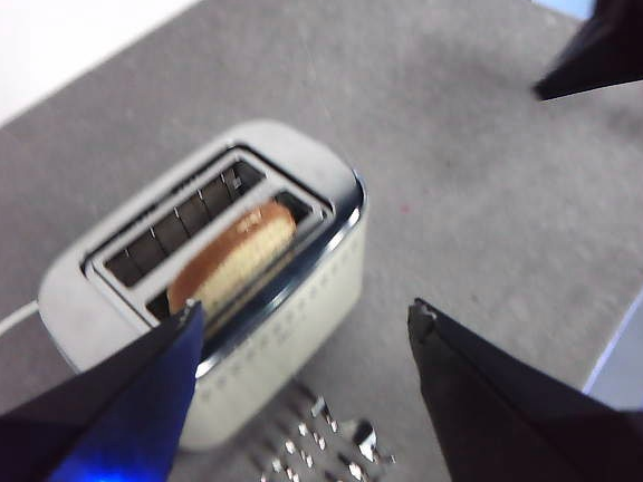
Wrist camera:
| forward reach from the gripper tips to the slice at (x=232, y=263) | 194 mm |
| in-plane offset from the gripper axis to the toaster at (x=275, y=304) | left by 22 mm, down by 111 mm |
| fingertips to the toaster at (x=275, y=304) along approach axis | 195 mm |
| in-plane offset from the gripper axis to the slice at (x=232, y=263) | left by 50 mm, down by 79 mm |
